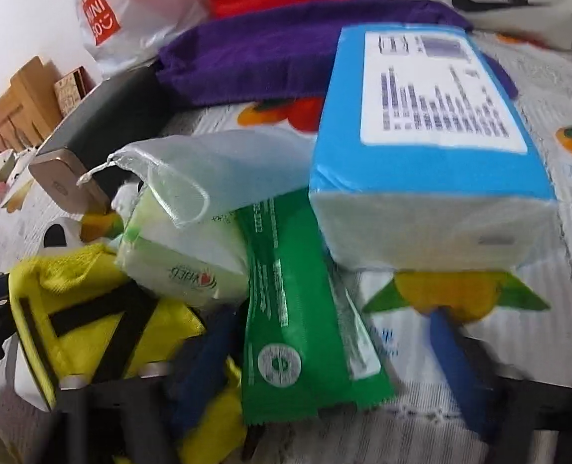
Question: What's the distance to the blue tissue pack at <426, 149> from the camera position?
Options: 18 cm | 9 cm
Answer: 9 cm

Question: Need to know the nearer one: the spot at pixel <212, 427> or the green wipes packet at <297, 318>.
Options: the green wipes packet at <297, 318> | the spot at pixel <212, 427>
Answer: the spot at pixel <212, 427>

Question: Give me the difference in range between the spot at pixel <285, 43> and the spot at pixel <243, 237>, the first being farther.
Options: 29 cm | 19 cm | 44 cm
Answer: 19 cm

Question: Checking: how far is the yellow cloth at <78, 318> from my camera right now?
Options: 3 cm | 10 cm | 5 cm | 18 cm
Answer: 10 cm

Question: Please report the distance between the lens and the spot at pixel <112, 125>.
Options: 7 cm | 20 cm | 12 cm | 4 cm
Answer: 20 cm

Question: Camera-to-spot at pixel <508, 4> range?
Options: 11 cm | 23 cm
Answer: 23 cm

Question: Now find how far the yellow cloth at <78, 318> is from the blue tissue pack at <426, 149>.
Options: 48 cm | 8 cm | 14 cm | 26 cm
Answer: 14 cm

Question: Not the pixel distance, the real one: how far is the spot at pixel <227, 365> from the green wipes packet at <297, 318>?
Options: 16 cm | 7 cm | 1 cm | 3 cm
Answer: 3 cm

